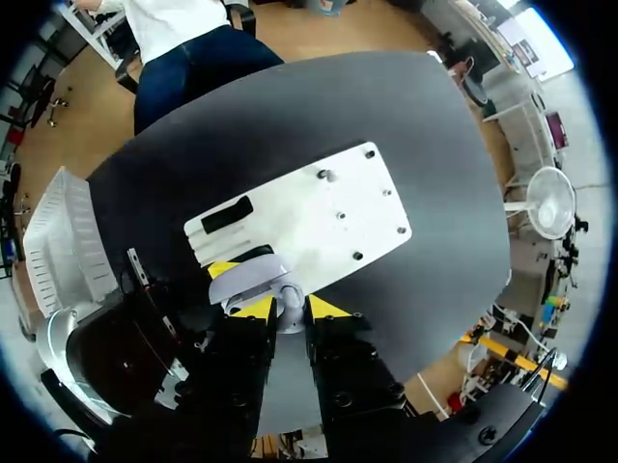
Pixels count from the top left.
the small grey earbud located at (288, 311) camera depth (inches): 4.3
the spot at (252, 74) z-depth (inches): 10.3
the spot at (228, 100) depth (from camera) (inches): 10.2
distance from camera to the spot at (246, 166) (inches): 10.4
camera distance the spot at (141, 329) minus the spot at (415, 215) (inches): -7.2
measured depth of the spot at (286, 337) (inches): 10.8
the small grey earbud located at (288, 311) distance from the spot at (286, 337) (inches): 8.0
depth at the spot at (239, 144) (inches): 10.3
